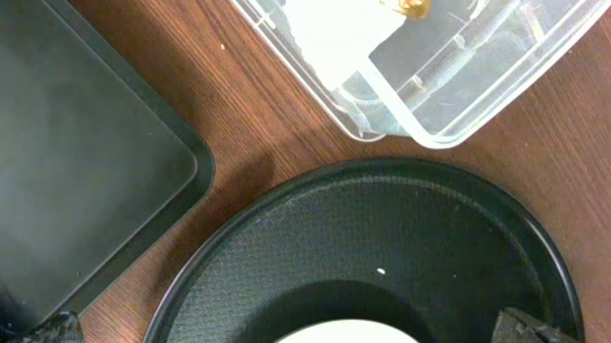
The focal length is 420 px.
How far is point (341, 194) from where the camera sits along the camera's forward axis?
0.311 meters

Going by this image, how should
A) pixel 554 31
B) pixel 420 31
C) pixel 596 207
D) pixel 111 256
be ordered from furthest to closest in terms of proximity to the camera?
1. pixel 596 207
2. pixel 420 31
3. pixel 111 256
4. pixel 554 31

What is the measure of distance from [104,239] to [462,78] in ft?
0.859

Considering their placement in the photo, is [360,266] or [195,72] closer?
[195,72]

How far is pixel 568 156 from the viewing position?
367mm

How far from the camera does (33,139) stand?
259 millimetres

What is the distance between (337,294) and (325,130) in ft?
0.404

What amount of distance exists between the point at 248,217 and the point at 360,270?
98 millimetres

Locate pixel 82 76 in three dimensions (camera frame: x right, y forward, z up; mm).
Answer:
(-141, 263, 61)

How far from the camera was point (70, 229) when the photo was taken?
0.878ft

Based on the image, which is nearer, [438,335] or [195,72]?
[195,72]

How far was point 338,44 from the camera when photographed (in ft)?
0.667

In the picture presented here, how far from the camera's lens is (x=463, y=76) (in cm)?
29.2

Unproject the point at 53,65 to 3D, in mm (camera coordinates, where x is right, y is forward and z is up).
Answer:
(-157, 259, 66)

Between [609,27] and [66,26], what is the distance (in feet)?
1.390

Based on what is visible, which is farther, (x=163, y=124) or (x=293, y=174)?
(x=293, y=174)

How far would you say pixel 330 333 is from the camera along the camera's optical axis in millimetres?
307

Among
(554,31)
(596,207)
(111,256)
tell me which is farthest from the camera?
(596,207)

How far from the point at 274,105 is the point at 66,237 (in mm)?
163

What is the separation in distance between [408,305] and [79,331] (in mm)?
285

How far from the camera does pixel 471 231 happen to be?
0.342 metres

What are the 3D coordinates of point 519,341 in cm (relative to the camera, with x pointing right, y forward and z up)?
(4.3, 8.5, -3.4)

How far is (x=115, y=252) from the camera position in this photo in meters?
0.275
